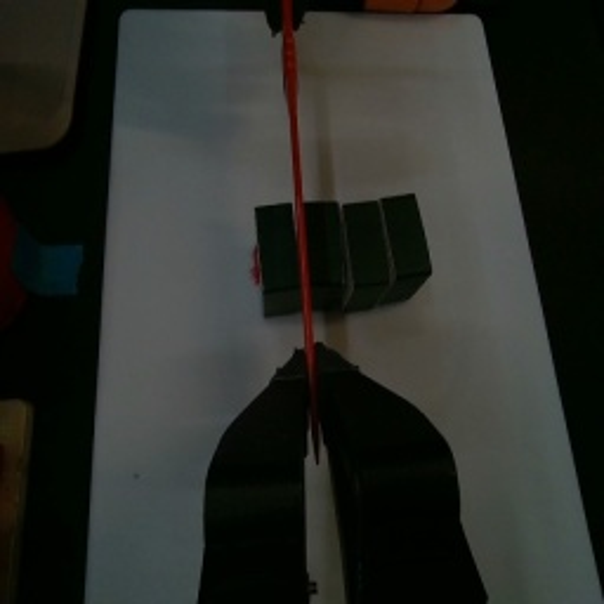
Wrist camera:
[request] Can you tell how far the roll @ (366, 248) is from the camera? In mm, please. A rough figure will do. Just the number.
[reply] 182
[request] Can you tell how far the spot at (138, 185) is from the camera? In mm, please. A rough figure will do. Just the number.
[reply] 227
[request] Can you tell how far the spot at (201, 62) is from the camera? In mm, please. A rough figure will do. Just the number.
[reply] 254
[request] Can you tell how far the spot at (345, 248) is from the camera? In mm, please. A rough figure will do. Just the number.
[reply] 183
[request] Can you tell how far the spot at (187, 548) is from the camera? In mm, please. A rough figure will do. Just the number.
[reply] 177
[request] Can you tell how far the spot at (83, 135) is from the camera? In mm, please. A rough figure will do. Just the number.
[reply] 239
